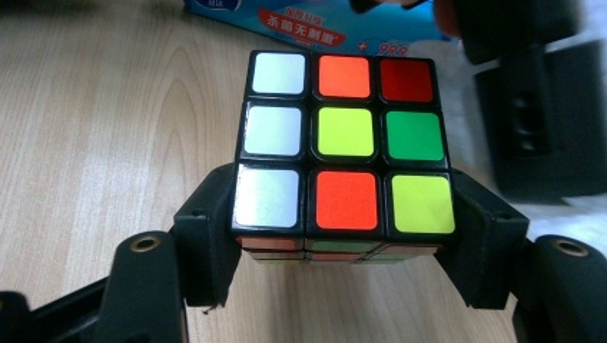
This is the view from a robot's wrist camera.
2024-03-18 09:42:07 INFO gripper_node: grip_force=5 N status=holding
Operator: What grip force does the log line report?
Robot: The log line reports a grip force of 5 N.
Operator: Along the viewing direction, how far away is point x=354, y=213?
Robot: Roughly 68 millimetres
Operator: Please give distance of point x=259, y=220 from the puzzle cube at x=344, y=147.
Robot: Roughly 26 millimetres
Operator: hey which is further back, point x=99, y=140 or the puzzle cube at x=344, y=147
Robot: Point x=99, y=140
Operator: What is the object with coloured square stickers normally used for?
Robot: It is normally used as a puzzle in which the sides are turned until each face shows a single colour.
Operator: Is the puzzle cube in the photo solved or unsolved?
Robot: The puzzle cube is unsolved, as its visible face shows several different colours.
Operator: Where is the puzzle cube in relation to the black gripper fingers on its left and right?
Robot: The puzzle cube is between the two black gripper fingers.
